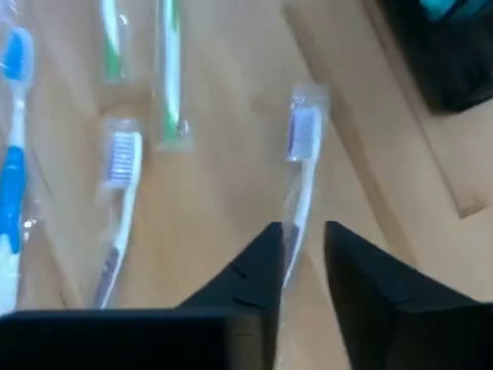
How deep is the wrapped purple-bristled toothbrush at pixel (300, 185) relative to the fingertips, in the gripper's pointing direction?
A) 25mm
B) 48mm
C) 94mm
C
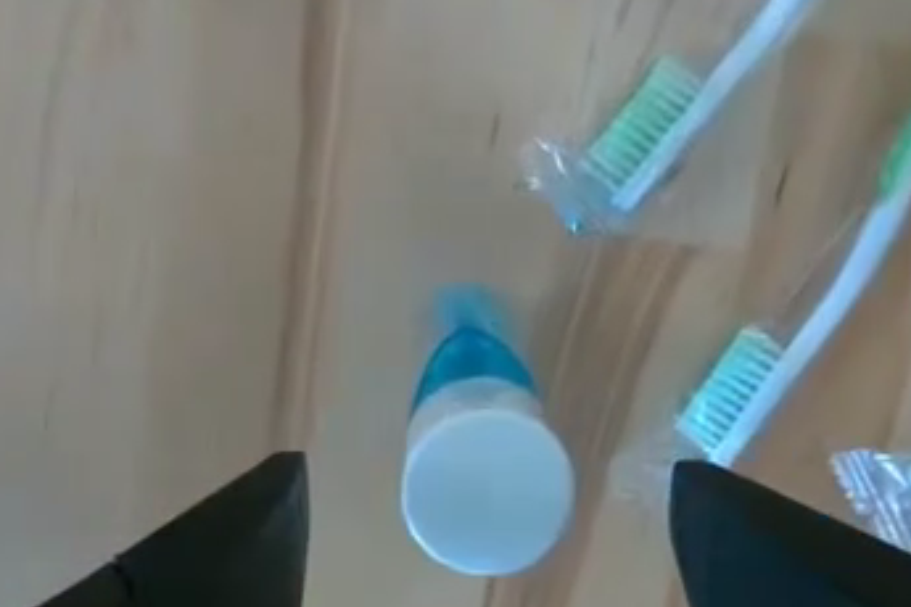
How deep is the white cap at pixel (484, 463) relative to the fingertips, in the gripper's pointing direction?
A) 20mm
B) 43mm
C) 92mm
A
